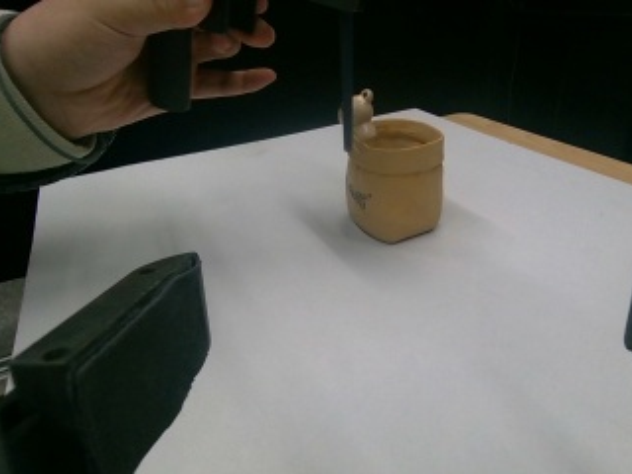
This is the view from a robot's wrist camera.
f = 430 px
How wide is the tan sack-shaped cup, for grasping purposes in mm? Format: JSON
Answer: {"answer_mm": 73}
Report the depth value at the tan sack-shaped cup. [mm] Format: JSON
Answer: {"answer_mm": 309}
